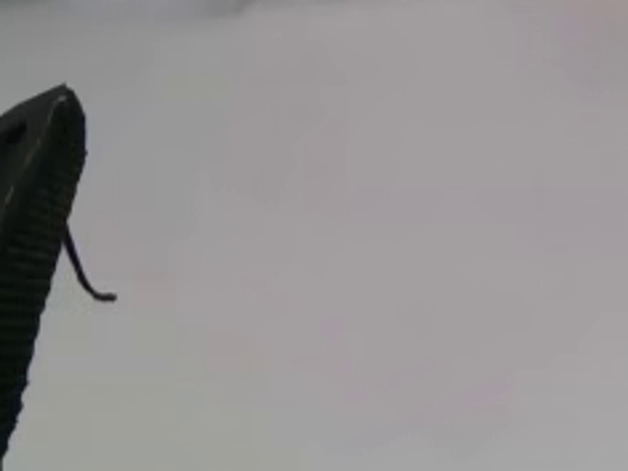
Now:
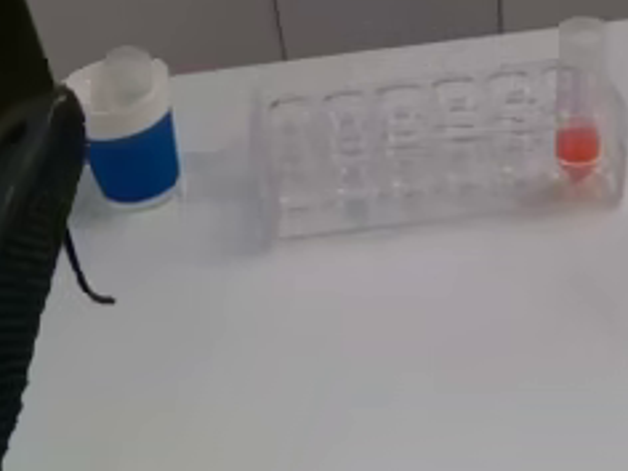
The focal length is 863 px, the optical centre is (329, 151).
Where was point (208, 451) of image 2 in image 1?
[161, 206]
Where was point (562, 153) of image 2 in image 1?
out of view
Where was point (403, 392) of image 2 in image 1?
[395, 143]
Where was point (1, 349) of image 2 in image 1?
on the gripper
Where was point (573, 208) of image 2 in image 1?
out of view
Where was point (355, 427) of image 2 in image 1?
[336, 178]
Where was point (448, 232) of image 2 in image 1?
out of view
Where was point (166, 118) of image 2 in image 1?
out of view
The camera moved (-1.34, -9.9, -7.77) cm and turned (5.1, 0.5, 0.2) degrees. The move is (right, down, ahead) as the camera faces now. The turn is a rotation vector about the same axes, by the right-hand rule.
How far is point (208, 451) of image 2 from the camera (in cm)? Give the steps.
In image 1: (161, 206)
Lens distortion: small
Corrected for the turn = (161, 206) rotated by (-5.1, -0.5, -0.2) degrees = (152, 285)
Shift in y = 285 − 451 = -166 px
Pixels from centre = 285 − 151 = 134 px
Depth = (focal length × move down − pixels from centre × move ahead) / shift = (863 × (-9.9) − 134 × (-7.77)) / (-166) = (-8543.7 − (-1041.18)) / (-166) = -7502.52 / (-166) = 45.2 cm
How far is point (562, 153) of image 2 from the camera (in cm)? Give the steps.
In image 1: out of view, so can't triangulate
Estimated depth ≈ 54.9 cm
